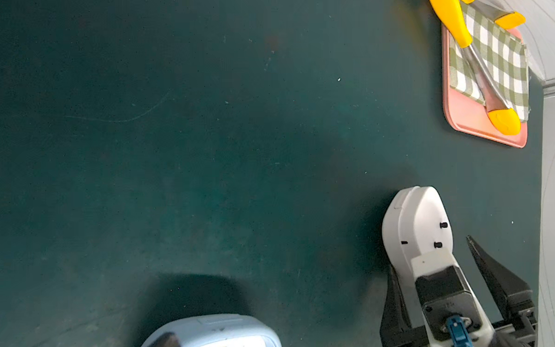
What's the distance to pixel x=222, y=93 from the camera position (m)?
0.245 metres

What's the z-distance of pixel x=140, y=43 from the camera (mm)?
220 millimetres

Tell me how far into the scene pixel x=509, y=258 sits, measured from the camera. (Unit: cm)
50.3 centimetres

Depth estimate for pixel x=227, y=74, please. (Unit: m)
0.247 metres

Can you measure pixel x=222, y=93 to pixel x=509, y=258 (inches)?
22.4 inches

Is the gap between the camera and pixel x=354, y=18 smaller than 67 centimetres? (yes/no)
yes

